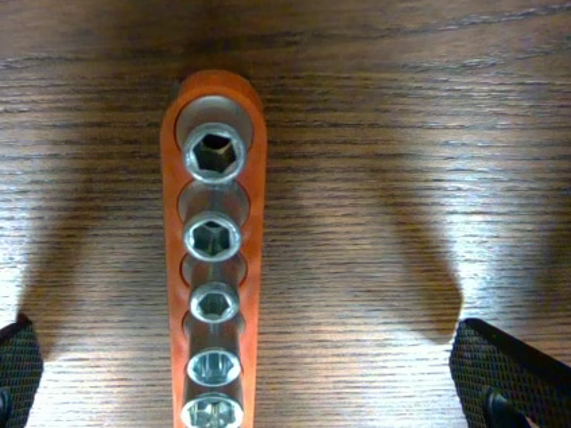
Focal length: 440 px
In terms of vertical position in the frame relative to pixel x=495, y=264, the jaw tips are further down.
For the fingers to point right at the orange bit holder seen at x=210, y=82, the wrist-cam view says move up.
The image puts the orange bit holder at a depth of 2.6 inches.
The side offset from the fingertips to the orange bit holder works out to 0.2 inches to the left.
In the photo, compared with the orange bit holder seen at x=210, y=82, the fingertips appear lower.
